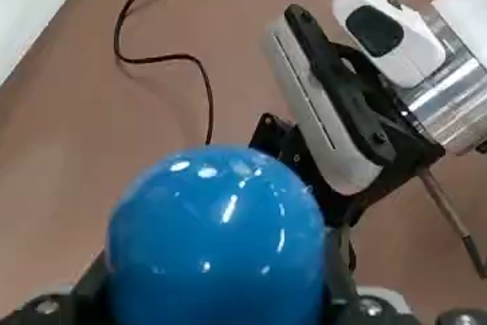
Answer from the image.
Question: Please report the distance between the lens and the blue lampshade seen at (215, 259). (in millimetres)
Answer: 108 millimetres

